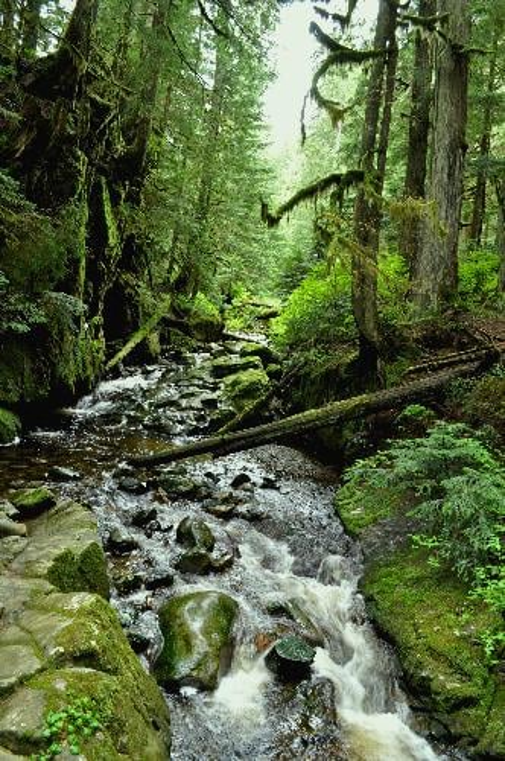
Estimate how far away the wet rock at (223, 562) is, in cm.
643.6
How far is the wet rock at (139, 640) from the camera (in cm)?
498.4
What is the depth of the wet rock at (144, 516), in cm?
720.7
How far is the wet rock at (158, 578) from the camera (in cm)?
591.8
